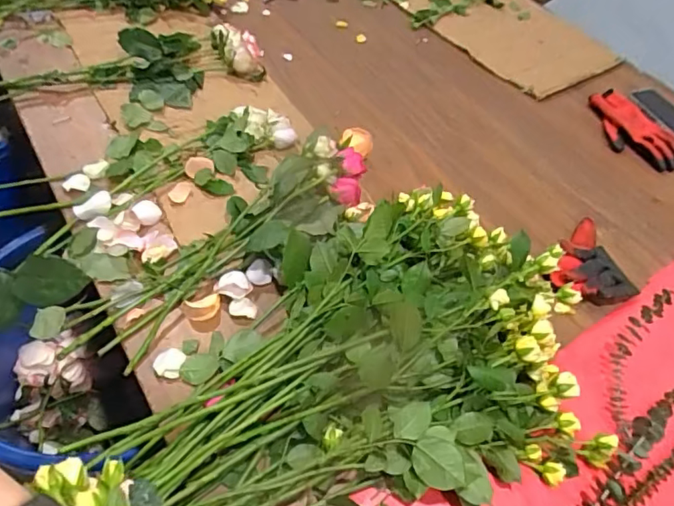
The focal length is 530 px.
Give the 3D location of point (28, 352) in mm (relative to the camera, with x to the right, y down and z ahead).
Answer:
(-634, 205, 1096)

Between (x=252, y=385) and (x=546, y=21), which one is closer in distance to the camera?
(x=252, y=385)

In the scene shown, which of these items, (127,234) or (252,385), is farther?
(127,234)

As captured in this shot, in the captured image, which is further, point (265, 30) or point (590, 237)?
point (265, 30)

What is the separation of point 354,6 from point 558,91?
1.732ft

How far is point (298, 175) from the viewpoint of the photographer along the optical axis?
0.813 meters

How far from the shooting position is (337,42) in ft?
3.870

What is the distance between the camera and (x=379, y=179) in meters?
0.906

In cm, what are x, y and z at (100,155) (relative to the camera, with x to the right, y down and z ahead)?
(-39.7, -16.3, 89.1)

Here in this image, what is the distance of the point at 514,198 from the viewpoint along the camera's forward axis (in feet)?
2.943

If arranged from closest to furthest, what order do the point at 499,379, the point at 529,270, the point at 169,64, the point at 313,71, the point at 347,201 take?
the point at 499,379, the point at 529,270, the point at 347,201, the point at 169,64, the point at 313,71

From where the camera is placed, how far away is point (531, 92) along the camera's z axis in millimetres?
1034

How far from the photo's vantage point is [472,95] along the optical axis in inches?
40.03

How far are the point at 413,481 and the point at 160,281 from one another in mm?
411

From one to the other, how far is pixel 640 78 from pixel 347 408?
913 mm

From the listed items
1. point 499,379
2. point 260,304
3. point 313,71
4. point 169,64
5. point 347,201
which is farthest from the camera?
point 313,71

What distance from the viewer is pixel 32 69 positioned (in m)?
1.072

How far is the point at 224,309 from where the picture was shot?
2.311 feet

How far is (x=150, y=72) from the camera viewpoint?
3.345 feet

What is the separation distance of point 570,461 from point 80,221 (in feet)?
2.375

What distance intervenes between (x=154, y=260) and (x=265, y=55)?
0.604m

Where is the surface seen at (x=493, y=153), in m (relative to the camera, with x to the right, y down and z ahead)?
(0.277, -0.177, 0.938)

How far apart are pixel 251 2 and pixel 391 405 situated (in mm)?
1082
